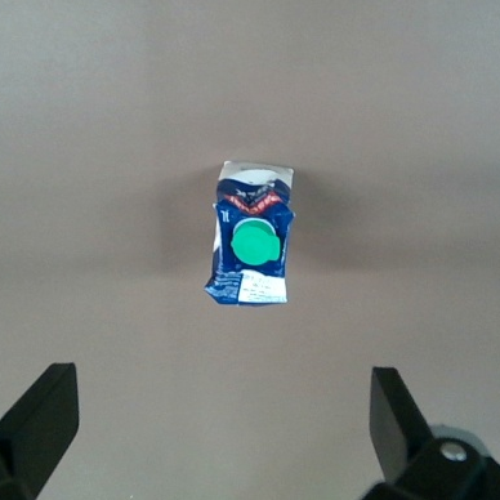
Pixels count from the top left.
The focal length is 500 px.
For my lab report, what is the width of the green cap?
3.2 cm
